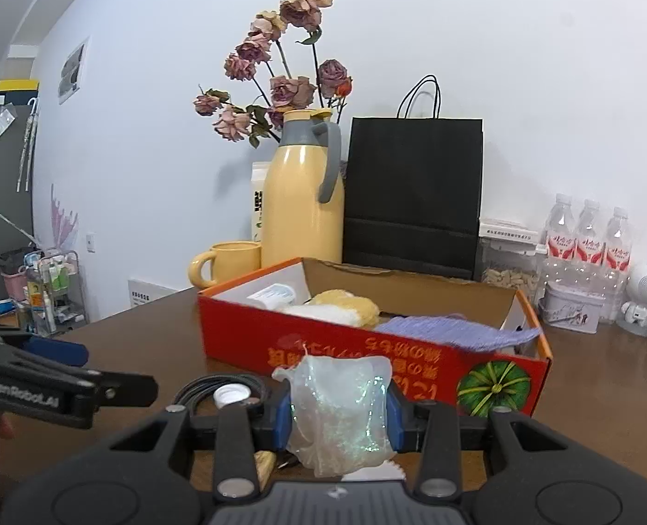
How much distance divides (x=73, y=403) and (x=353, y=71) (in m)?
0.799

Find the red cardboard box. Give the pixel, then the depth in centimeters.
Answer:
(385, 347), 25.5 centimeters

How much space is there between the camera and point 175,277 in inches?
43.18

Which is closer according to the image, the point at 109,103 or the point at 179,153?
the point at 179,153

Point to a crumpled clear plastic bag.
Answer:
[341,411]

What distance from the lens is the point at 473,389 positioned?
0.232 metres

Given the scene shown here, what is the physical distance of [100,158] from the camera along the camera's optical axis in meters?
1.260

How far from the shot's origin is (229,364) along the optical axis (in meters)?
0.334

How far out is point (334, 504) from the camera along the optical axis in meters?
0.047

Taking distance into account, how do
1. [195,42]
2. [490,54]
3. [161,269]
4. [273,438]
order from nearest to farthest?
[273,438]
[490,54]
[195,42]
[161,269]

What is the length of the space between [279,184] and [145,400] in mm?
427

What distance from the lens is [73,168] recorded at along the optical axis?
142.3 cm

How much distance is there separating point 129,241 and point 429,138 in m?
1.159

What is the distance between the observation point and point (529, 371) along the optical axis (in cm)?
21.1

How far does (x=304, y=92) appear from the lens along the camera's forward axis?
565 millimetres

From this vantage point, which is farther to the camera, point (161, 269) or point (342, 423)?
point (161, 269)

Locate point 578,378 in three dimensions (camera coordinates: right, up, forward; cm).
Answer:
(30.0, -12.7, 30.5)

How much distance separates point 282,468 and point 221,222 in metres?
0.844

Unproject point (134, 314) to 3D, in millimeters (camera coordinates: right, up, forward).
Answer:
(-288, -71, 463)
